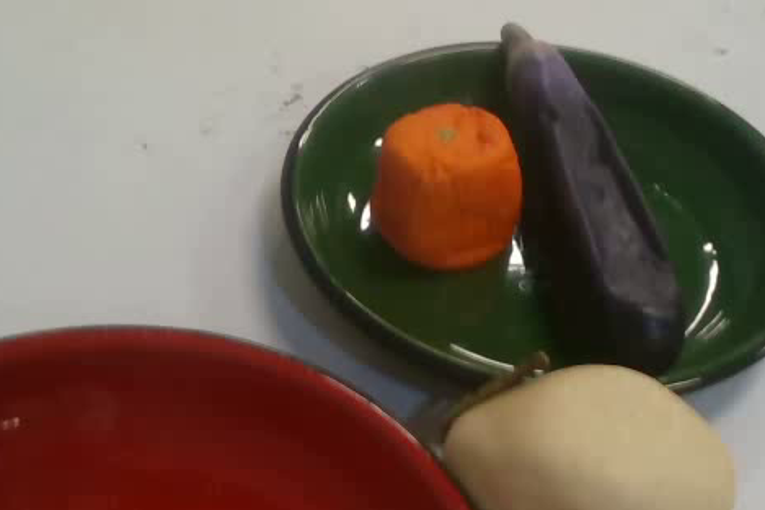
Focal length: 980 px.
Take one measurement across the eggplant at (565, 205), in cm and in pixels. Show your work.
Real span ≈ 5.3 cm
Opposite edges: (522, 223), (634, 178)
Span in the image = sqrt((634 - 522)^2 + (223 - 178)^2) = 121 px
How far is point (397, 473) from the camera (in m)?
0.318
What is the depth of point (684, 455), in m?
0.302
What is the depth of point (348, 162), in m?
0.445
